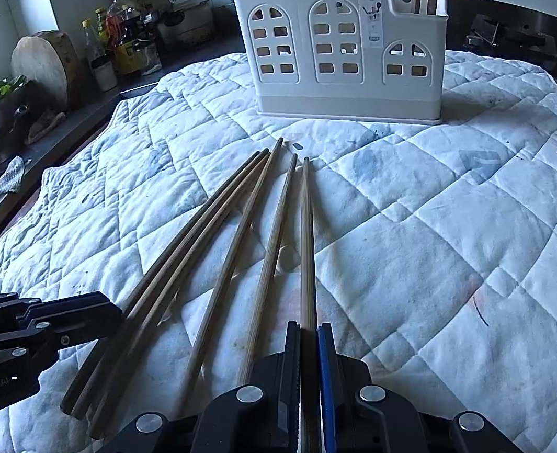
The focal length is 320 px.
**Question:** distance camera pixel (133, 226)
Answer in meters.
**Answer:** about 0.238 m

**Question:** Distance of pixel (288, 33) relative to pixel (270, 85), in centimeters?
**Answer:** about 6.1 cm

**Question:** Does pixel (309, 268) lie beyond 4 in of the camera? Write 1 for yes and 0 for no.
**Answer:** 1

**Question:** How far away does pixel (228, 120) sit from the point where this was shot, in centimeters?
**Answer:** about 34.3 cm

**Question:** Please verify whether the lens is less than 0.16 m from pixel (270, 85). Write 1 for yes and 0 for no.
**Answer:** 0

